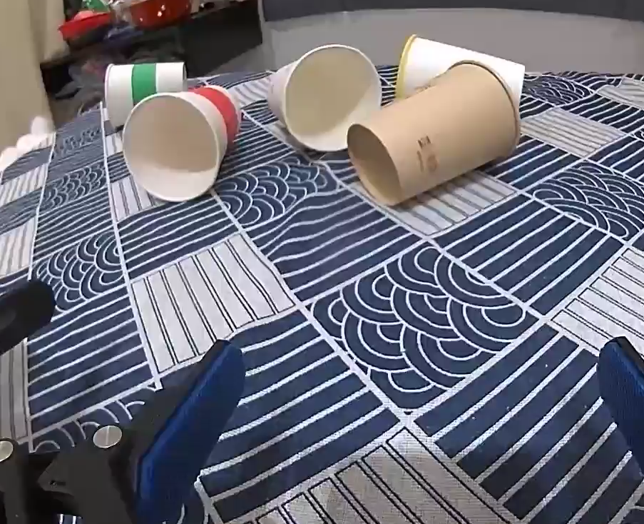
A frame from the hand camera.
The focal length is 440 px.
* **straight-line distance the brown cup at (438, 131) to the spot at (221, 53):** 35.7 inches.
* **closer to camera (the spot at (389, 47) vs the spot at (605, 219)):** The spot at (605, 219).
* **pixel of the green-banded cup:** (142, 86)
